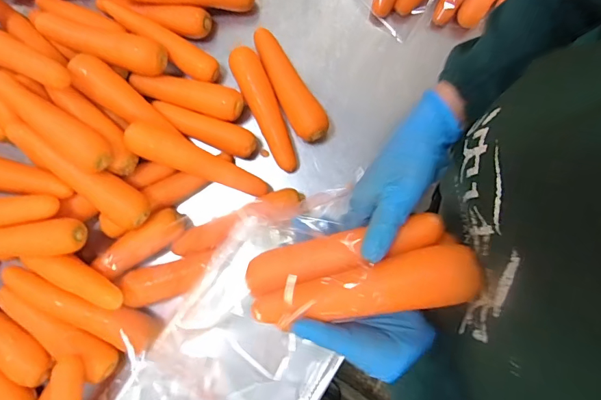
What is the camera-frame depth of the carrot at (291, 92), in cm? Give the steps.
Edges: (254, 32), (322, 141)
Actual span parallel to the image plane ~ 17.4 cm
Span in the image = sqrt((322 - 254)**2 + (141 - 32)**2) = 128 px
Focal length ~ 400 px
Distance = focal length * actual span / span in the image = 400 * 17.4 / 128 = 54.4 cm
